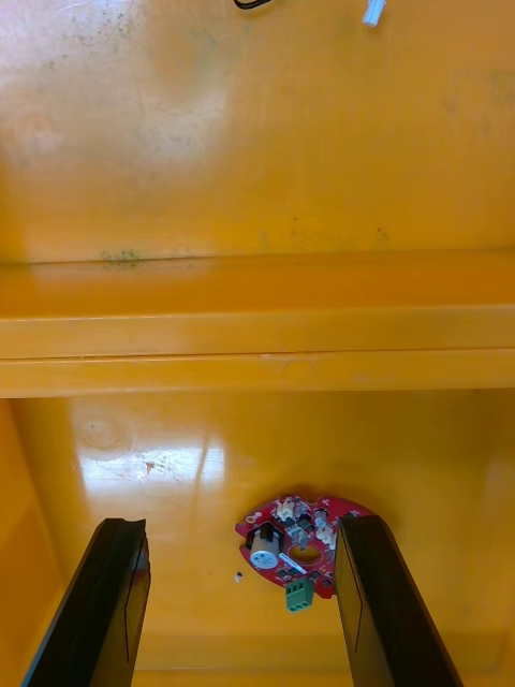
How far away from the viewer does point (252, 559) sit? Round it. Write numbers in words.
Answer:
Twenty-three centimetres.
Tell me which of point (185, 69) and point (473, 517) is more distant from the lens.
Answer:
Point (473, 517).
Give the depth of point (25, 161) relative to the camera. Round it. Write numbers in words.
Answer:
Eighteen centimetres.
Which of the two, point (38, 252) or point (145, 291), is further from the camera?
Answer:
Point (38, 252).
Report the point-to-point distance between point (473, 517) and point (252, 559). Round it. Write numbers in words.
Answer:
Thirteen centimetres.
Find the depth of point (29, 59). Round it. Write numbers in words.
Answer:
Seventeen centimetres.
Between point (185, 69) and point (25, 161), how far is it? Round it. Write numbers in words.
Answer:
Eight centimetres.
What is the direct line distance between point (38, 252) and point (29, 59)? Round it. Write numbers in words.
Answer:
Eight centimetres.
